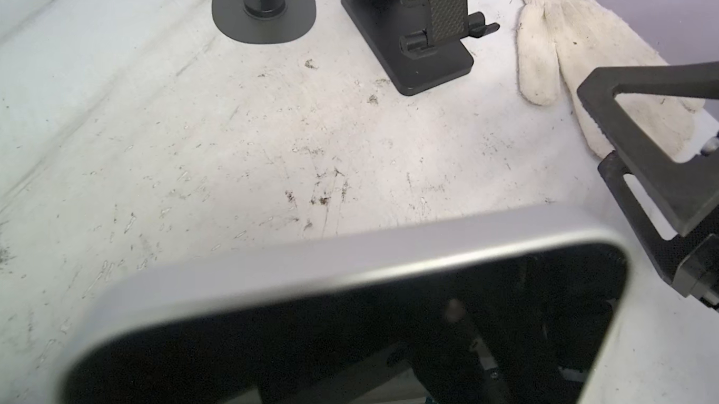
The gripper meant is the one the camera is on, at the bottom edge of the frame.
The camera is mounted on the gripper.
finger-to-grey round stand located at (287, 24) gap - 11 in
fingers to the glove forward along the gripper's pointing direction - 11 in
the glove side-to-side offset relative to the gripper - Right 7 in
